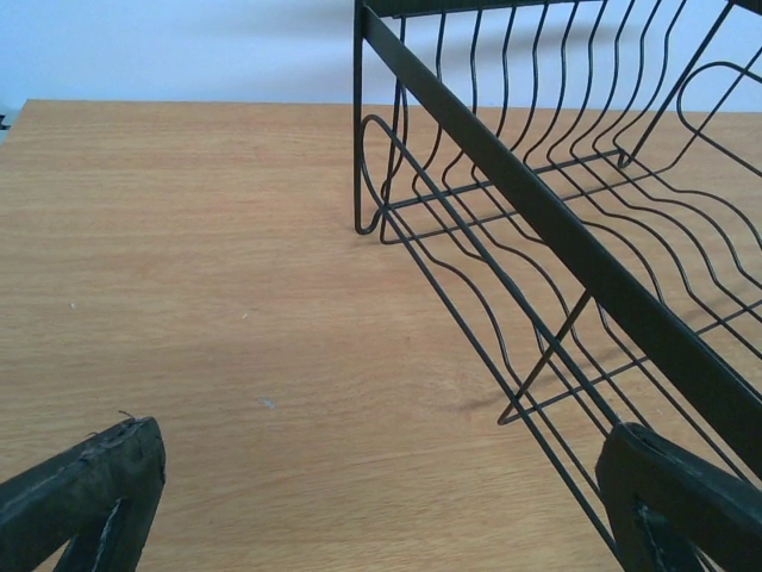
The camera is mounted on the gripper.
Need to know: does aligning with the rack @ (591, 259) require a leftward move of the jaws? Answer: nope
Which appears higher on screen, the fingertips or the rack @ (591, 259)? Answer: the rack @ (591, 259)
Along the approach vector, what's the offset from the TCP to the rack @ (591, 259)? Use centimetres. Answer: about 5.3 centimetres
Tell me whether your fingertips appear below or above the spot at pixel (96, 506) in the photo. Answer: above
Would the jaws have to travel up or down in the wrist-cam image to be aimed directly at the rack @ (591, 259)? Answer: up
